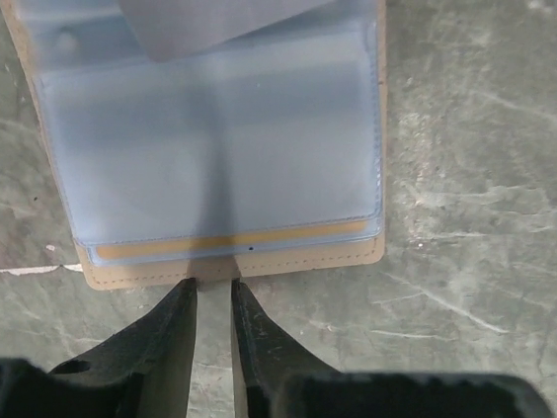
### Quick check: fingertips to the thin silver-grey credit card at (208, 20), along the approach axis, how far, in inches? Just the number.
1.3

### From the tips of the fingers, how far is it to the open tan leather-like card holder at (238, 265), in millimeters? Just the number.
13

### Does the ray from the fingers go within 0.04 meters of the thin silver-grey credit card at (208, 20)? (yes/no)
No

